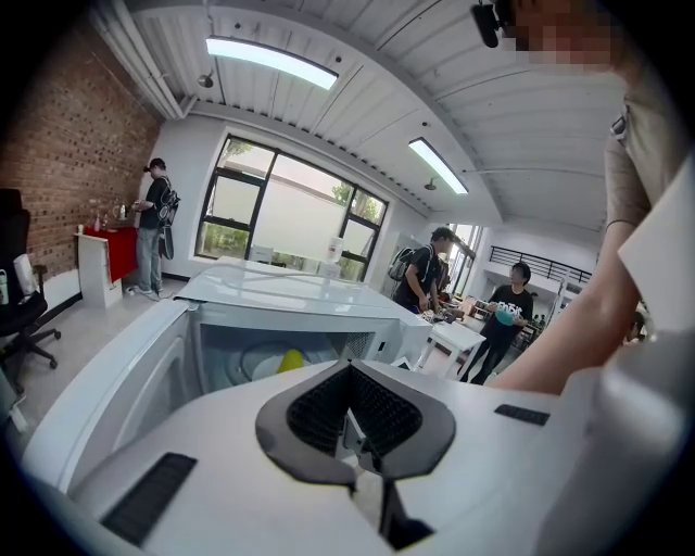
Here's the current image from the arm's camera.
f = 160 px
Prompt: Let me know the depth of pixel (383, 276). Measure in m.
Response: 3.515 meters

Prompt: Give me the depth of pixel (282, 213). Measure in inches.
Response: 109.6 inches

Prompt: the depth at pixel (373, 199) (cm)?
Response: 346.4 centimeters

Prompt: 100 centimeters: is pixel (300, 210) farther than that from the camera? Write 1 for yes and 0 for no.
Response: 1

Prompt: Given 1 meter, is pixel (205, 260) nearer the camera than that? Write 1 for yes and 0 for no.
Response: 0

